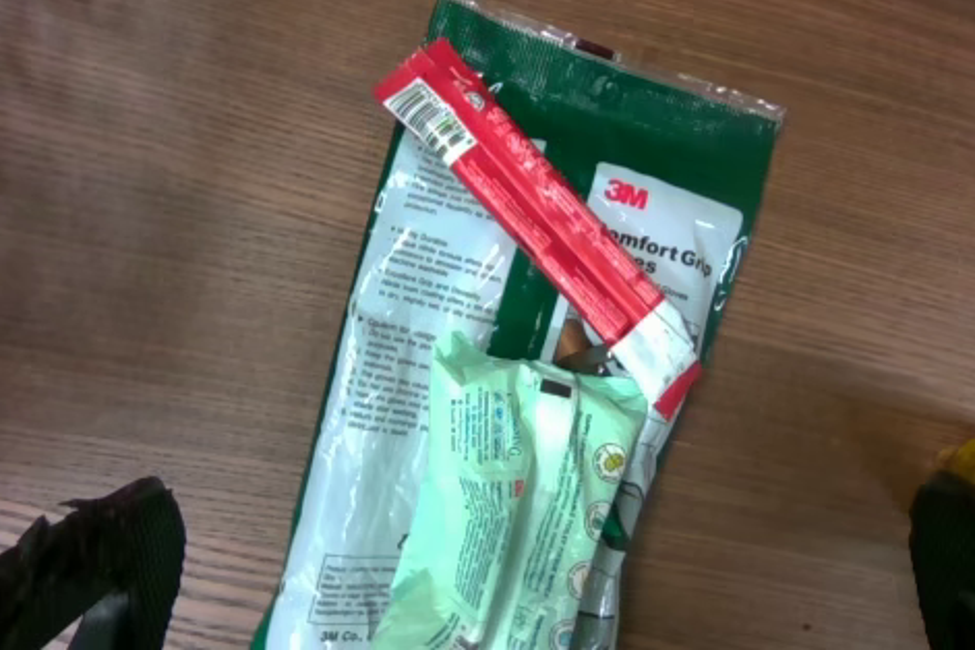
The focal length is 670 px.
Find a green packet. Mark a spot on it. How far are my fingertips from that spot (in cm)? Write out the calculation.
Where the fingertips would meet: at (557, 516), depth ~ 9.5 cm
Green packet: at (535, 425), depth ~ 22.0 cm
Forward = object depth - fingertip depth = 22.0 - 9.5 = 12.5 cm
Right of the fingertips ~ -0.9 cm
Down from the fingertips ~ 1.4 cm
Distance = sqrt(forward**2 + right**2 + down**2) = sqrt(12.5**2 + (-0.9)**2 + 1.4**2) = 12.6 cm
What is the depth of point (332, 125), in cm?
24.9
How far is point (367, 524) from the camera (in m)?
0.23
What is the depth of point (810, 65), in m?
0.27
